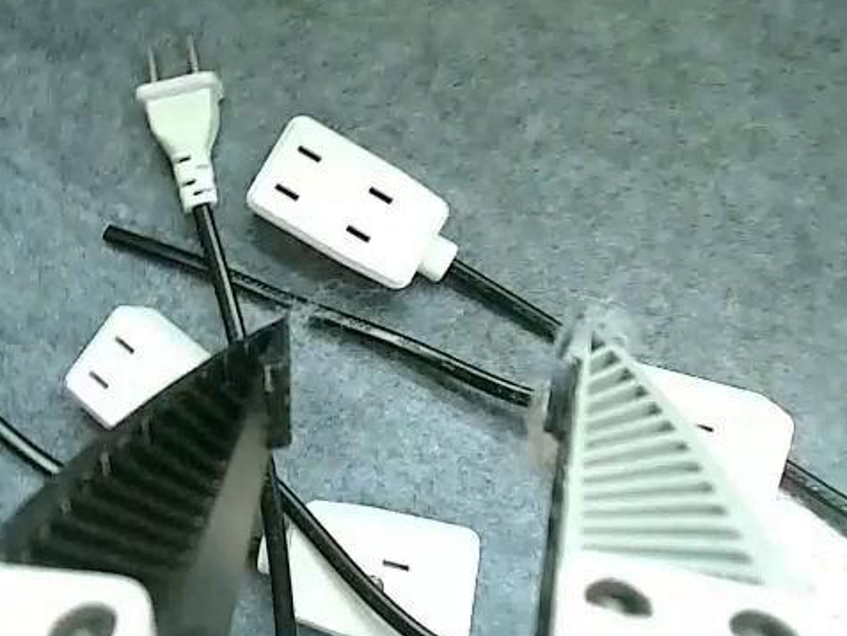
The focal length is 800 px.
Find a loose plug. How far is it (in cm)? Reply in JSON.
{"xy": [183, 116], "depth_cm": 23.4}
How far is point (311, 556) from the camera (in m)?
0.205
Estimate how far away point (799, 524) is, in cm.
21.3
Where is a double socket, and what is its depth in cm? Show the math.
Position in the image: (350, 201)
Edge pixels: (269, 156), (435, 255)
Apparent span = sqrt((435 - 269)^2 + (255 - 156)^2) = 193 px
Real span: about 5.3 cm
Depth = focal length * real span / apparent span = 800 * 5.3 / 193 = 22.0 cm
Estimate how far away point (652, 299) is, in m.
0.222
